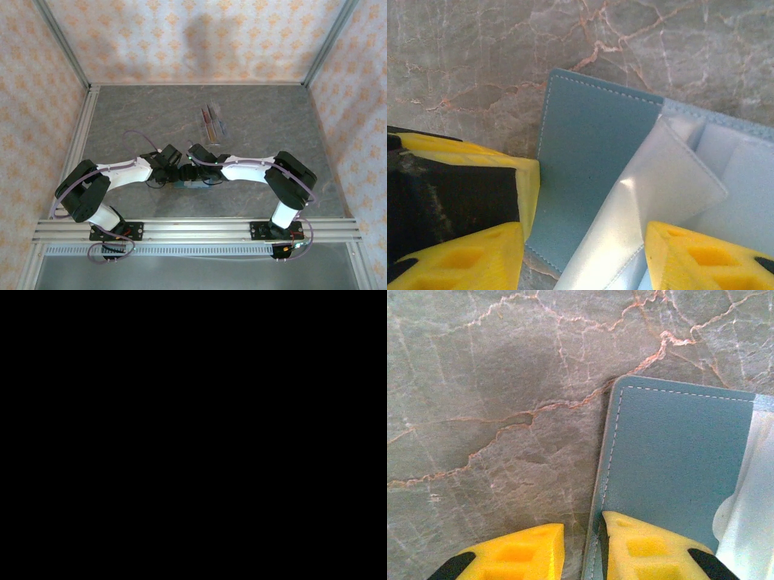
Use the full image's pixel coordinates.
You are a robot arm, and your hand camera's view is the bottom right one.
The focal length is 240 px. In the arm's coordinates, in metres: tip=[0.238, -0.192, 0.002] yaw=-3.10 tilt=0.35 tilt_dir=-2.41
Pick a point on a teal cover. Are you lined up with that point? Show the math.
Teal cover: at (677, 453)
Where the gripper would land: (580, 523)
Gap right in the picture ≈ 0.038 m
Gap up in the picture ≈ 0.026 m
Picture right, in the arm's axes = (cos(yaw), sin(yaw)) = (cos(-3.10), sin(-3.10)) = (-0.999, -0.042)
Picture up, in the arm's axes = (-sin(yaw), cos(yaw)) = (0.042, -0.999)
Move = gap right × picture right + gap up × picture up = 0.038 × (-0.999, -0.042) + 0.026 × (0.042, -0.999) = (-0.037, -0.028) m
New position = tip + move = (0.238, -0.192) + (-0.037, -0.028) = (0.201, -0.220) m
Length of the move = √((-0.037)² + (-0.028)²) = 0.046 m
Lined up (within 0.02 m)? 0.046 ≥ 0.02, so no
